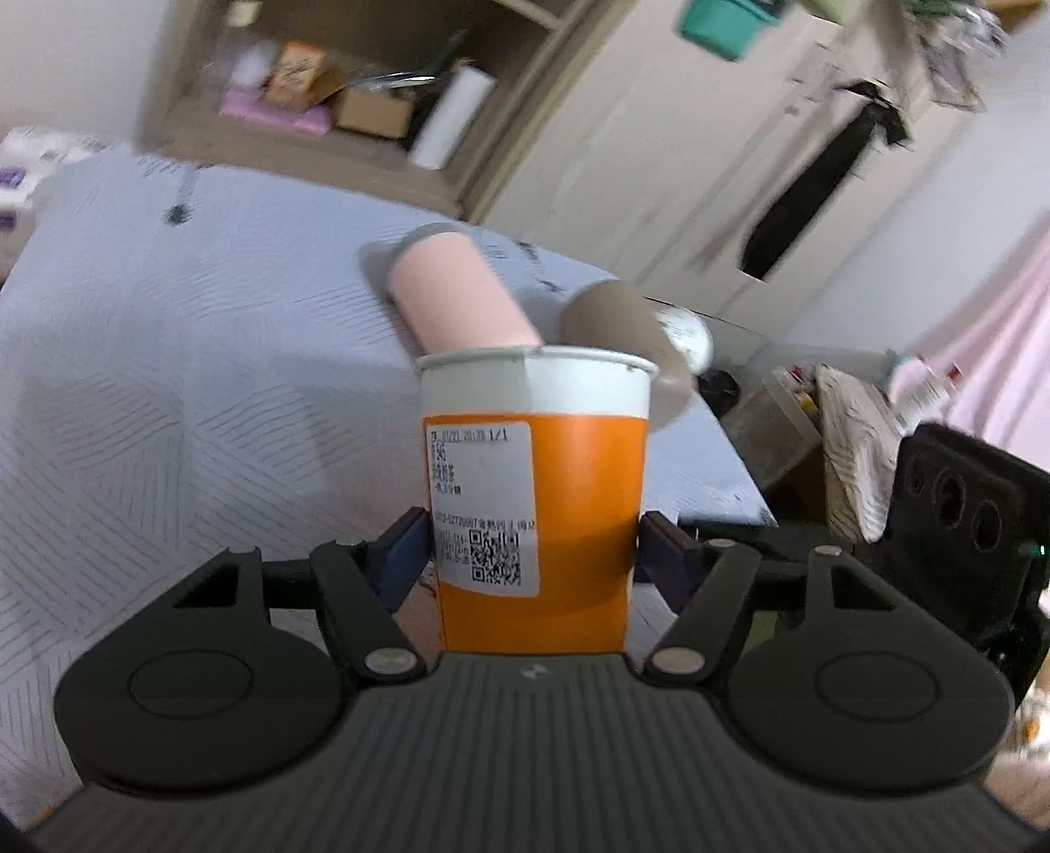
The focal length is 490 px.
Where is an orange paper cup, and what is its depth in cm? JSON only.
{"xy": [533, 436], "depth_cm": 11.6}
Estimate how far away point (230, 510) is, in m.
0.17
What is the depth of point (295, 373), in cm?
22.9
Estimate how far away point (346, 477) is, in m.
0.21
